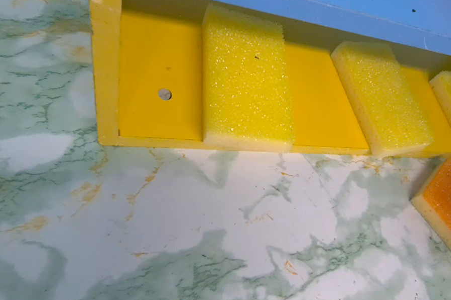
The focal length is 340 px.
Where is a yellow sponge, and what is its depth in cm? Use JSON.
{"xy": [249, 122], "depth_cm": 25.6}
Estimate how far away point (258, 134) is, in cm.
25.7
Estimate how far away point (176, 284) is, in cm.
21.9
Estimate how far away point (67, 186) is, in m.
0.216
